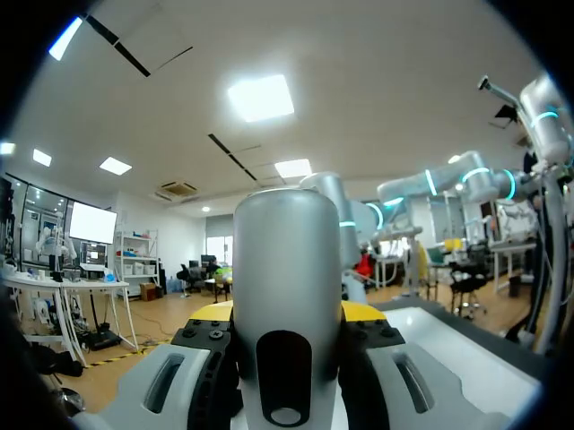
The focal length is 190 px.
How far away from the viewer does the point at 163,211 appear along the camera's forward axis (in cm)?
453.1

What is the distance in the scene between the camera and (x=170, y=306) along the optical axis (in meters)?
2.958

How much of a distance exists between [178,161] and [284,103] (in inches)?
81.75

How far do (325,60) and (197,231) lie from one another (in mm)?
5943

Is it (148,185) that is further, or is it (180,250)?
(180,250)

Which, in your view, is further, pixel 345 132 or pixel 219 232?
pixel 219 232

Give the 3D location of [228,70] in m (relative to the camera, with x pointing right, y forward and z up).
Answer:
(-0.599, 1.297, 1.434)

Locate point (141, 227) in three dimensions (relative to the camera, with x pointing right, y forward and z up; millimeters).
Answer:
(-3847, 3751, -161)

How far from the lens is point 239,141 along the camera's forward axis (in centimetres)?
250.6

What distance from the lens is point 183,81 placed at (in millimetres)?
1277

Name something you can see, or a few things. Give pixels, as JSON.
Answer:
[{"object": "inspection probe", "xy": [287, 268]}]

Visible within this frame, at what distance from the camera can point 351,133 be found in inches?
95.71

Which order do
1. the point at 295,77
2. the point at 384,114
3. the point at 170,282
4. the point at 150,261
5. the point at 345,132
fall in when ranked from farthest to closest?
the point at 170,282 > the point at 150,261 > the point at 345,132 > the point at 384,114 > the point at 295,77

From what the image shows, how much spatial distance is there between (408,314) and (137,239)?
5313 mm

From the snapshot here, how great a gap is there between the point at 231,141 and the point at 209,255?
12.778 ft

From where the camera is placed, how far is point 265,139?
2532 millimetres

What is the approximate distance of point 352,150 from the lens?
9.561 feet

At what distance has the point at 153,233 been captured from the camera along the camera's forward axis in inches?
163.11
